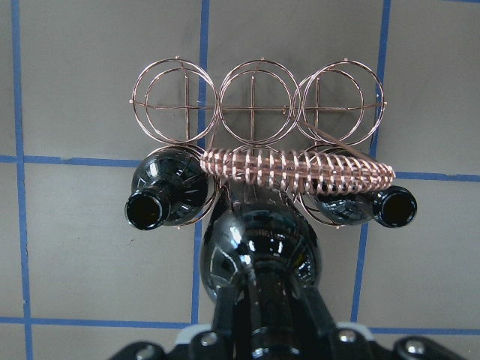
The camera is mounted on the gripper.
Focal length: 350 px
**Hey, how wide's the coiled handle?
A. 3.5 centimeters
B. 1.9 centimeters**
B

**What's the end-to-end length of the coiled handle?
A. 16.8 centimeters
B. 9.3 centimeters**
B

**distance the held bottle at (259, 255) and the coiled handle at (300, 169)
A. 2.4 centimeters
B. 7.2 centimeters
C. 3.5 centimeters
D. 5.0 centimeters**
D

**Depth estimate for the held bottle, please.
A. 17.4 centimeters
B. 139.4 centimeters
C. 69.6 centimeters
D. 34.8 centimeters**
A

